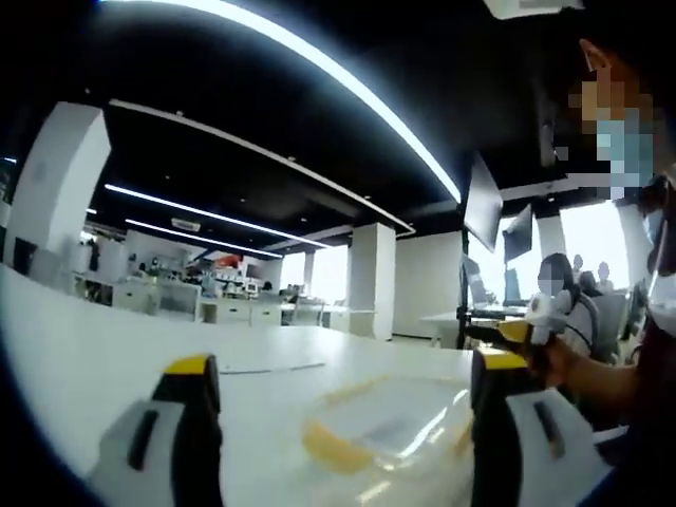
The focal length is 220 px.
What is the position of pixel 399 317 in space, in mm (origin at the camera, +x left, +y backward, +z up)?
(-1359, -5007, -1532)

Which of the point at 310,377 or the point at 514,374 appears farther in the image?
the point at 310,377

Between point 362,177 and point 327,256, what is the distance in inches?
124.03

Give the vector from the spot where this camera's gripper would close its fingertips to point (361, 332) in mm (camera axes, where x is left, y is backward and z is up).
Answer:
(-388, -4120, -1536)

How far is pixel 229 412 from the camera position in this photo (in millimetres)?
231

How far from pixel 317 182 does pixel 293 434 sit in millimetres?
3683

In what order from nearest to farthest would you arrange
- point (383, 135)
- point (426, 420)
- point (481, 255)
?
point (426, 420) < point (383, 135) < point (481, 255)

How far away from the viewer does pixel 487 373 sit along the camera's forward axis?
69 mm

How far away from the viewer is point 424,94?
6.077ft

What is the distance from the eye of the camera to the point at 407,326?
15.822ft

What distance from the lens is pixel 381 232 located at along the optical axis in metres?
4.853

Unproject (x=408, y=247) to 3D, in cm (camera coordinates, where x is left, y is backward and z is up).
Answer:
(-163.9, -538.9, 12.6)

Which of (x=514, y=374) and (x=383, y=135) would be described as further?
(x=383, y=135)

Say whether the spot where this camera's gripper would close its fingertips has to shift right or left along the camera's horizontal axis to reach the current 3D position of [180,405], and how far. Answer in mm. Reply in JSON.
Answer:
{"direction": "left", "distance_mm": 52}

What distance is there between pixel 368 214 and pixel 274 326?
387.1 centimetres

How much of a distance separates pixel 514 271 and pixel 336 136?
8.347 ft

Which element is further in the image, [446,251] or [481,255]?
[446,251]

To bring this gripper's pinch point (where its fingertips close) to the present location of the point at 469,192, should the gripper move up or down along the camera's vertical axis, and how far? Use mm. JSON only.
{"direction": "up", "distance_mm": 280}

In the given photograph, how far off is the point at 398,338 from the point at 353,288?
1.569 metres

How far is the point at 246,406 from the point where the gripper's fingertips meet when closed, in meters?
0.280

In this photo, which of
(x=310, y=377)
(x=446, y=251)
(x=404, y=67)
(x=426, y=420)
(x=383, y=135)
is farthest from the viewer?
(x=446, y=251)

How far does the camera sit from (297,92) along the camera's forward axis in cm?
192.3

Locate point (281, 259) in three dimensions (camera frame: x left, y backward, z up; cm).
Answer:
(177.9, -633.8, -19.1)

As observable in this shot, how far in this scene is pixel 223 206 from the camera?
440.1cm

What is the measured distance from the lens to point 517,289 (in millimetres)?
1225

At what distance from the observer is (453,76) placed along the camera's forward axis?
5.016ft

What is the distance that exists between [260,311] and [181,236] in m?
5.277
